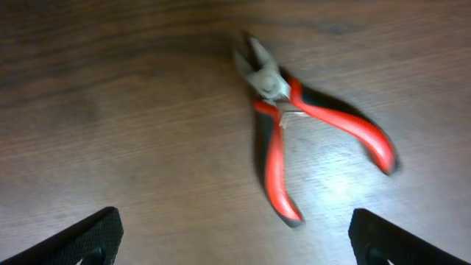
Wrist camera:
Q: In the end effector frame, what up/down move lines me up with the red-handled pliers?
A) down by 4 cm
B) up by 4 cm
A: B)
